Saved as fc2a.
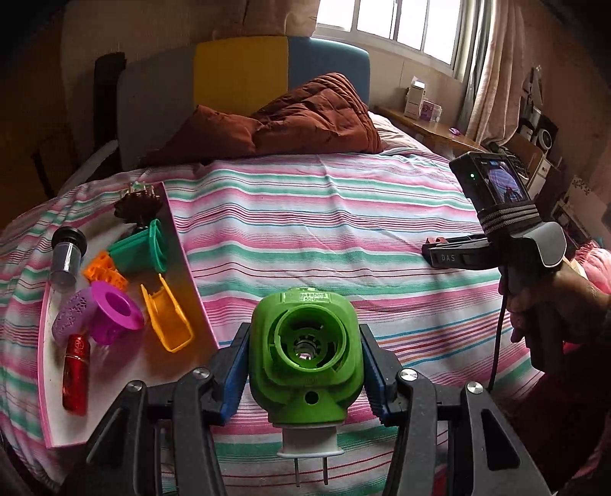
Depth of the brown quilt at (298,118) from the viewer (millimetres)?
401

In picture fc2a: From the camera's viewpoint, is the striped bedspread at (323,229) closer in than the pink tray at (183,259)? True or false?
false

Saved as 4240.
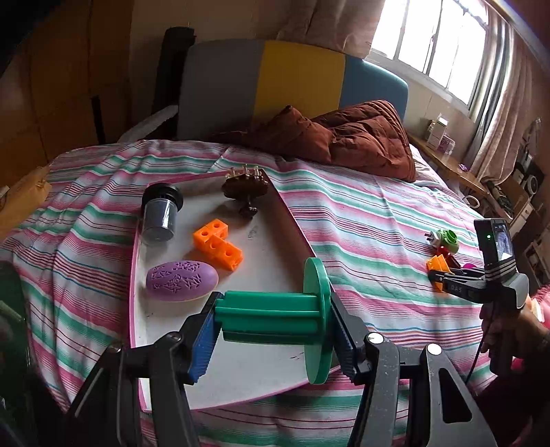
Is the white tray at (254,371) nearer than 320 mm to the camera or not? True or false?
true

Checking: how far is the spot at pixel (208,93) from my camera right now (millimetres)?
761

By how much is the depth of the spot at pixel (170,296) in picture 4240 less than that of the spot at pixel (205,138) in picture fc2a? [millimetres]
170

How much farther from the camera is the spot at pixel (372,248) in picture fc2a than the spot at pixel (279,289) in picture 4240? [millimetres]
48

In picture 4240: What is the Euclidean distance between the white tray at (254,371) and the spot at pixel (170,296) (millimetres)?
102

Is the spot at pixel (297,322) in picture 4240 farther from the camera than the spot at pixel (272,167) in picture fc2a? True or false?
false

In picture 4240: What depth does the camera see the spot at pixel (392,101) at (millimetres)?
748

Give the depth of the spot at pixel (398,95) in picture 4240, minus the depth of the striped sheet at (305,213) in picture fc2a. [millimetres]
430

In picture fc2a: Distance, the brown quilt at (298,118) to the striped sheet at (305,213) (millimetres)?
251

